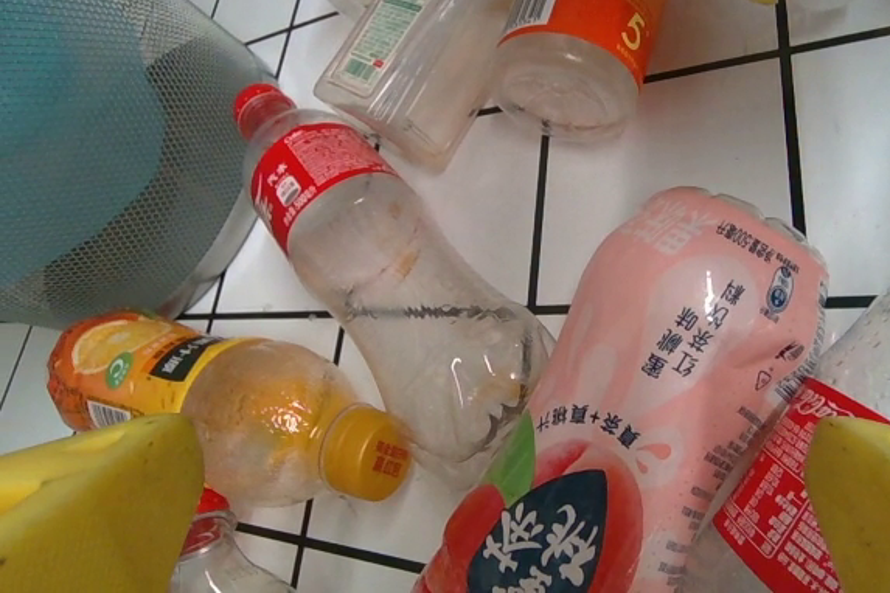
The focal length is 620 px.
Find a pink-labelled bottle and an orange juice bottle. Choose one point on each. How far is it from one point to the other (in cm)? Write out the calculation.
Pink-labelled bottle: pixel (653, 393), depth ≈ 15.5 cm
Orange juice bottle: pixel (233, 407), depth ≈ 24.0 cm
Difference across the image ≈ 14.5 cm
Depth difference = 24.0 - 15.5 = 8.5 cm
Straight-line distance = √(difference across the image² + depth difference²) = √(14.5² + 8.5²) = 16.8 cm
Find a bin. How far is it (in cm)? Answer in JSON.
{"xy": [95, 112], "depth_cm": 26.3}
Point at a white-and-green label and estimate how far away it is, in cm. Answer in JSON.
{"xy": [389, 16], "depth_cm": 27.0}
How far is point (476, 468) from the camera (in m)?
0.205
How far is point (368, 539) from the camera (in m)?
0.245
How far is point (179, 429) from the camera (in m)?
0.089
